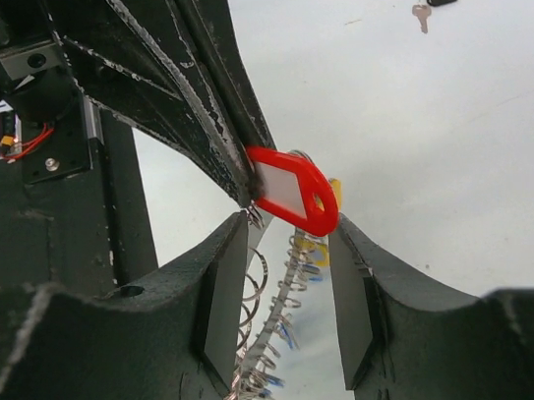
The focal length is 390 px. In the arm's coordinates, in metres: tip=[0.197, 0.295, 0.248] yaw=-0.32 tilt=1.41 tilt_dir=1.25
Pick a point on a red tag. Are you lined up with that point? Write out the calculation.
Red tag: pixel (298, 196)
Where the gripper would land if it went straight down: (287, 219)
Gap right in the image ≈ 0.004 m
Gap up in the image ≈ -0.013 m (as if seen from straight overhead; perspective puts the point's pixel above the landing spot)
Image right, in the arm's axes = (cos(yaw), sin(yaw)) = (cos(-0.32), sin(-0.32)) = (0.949, -0.315)
Image up, in the arm's axes = (-sin(yaw), cos(yaw)) = (0.315, 0.949)
Move = gap right * image right + gap up * image up = 0.004 * (0.949, -0.315) + (-0.013) * (0.315, 0.949) = (0.000, -0.014) m
Goal = tip + move = (0.197, 0.295) + (0.000, -0.014) = (0.197, 0.281) m
Distance to move = sqrt(0.000^2 + (-0.014)^2) = 0.014 m
Lined up (within 0.02 m)? 0.014 < 0.02, so yes
